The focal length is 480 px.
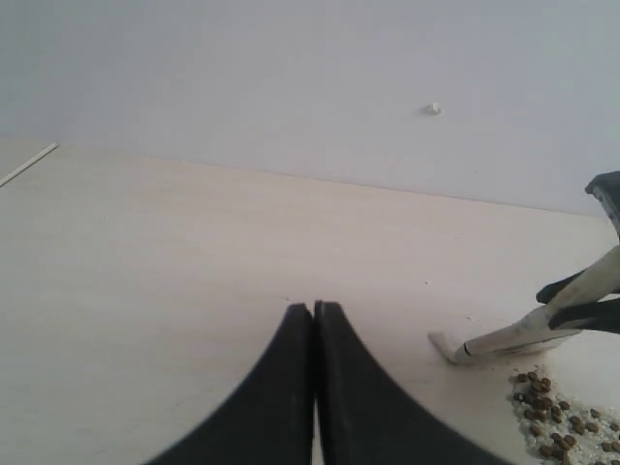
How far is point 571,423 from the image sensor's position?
0.367m

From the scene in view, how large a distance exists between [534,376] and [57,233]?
474 millimetres

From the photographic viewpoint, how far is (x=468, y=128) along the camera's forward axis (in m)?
0.666

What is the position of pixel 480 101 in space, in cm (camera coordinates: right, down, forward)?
(23.2, -14.7, 64.4)

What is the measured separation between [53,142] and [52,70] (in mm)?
107

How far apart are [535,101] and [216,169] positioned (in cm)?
44.9

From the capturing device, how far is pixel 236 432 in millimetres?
66

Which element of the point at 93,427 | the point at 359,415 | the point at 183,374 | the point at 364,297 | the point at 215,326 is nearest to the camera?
the point at 359,415

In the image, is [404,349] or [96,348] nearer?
[96,348]

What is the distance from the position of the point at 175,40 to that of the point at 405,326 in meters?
0.444

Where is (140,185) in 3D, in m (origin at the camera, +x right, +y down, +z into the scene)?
(-0.216, -0.033, 0.618)

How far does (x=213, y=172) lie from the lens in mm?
680

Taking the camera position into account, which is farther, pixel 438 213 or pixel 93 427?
pixel 438 213

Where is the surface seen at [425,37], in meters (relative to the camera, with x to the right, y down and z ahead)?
(0.147, -0.218, 0.601)

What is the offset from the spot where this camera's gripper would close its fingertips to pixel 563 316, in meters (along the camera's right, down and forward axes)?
(0.166, 0.037, 0.197)

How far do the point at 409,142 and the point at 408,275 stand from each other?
23.5cm

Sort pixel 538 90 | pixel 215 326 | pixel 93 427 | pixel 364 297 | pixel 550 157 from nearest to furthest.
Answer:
pixel 93 427, pixel 215 326, pixel 364 297, pixel 538 90, pixel 550 157

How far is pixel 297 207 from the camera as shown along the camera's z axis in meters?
0.621

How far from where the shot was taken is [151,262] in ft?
1.564

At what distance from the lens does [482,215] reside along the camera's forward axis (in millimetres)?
678

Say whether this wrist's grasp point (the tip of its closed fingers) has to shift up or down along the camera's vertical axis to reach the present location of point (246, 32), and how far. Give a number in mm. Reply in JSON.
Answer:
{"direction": "up", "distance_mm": 255}

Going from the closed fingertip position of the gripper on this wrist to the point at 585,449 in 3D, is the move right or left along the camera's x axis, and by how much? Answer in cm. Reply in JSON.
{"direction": "right", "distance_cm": 19.9}

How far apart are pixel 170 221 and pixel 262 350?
0.732 ft

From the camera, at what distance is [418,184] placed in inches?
28.08

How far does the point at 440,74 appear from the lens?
2.053 ft

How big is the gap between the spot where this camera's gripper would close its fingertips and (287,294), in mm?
344

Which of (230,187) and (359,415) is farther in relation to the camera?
(230,187)
